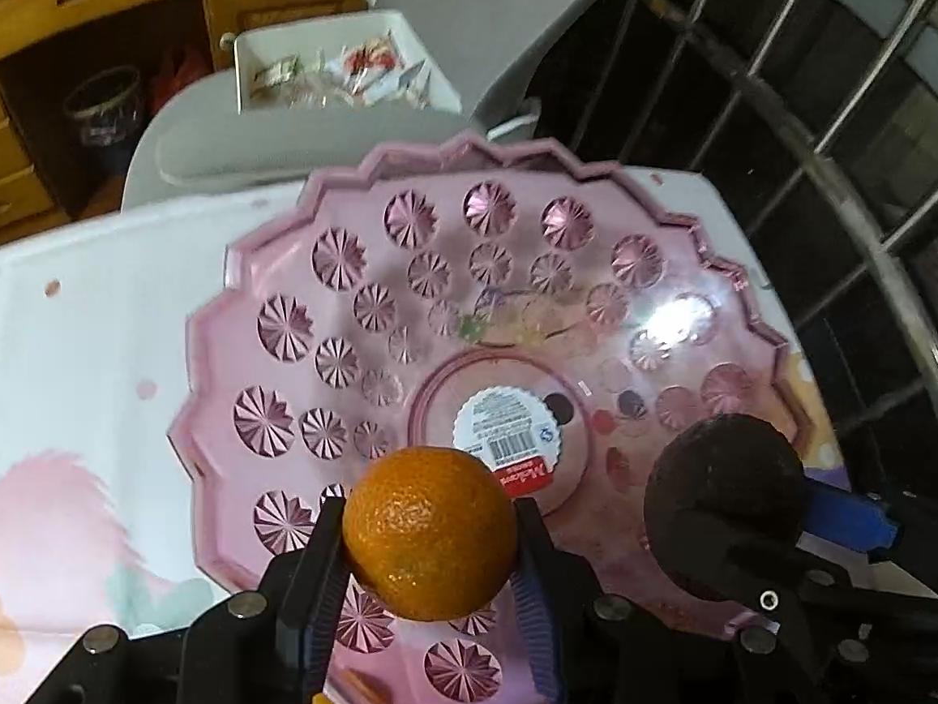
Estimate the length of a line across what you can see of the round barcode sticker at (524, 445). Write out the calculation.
True span ≈ 5.5 cm
Edges: (470, 397), (554, 471)
Apparent span = √((554 - 470)² + (471 - 397)²) = 112 px
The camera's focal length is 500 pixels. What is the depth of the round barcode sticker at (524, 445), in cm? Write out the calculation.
Distance from the camera = focal length · true span / apparent span = 500 · 5.5 / 112 = 24.6 cm
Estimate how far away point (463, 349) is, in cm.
25.6
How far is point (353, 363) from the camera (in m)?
0.232
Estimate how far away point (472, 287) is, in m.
0.258
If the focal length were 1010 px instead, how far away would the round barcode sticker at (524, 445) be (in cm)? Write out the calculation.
Distance from the camera = focal length · true span / apparent span = 1010 · 5.5 / 112 = 49.6 cm
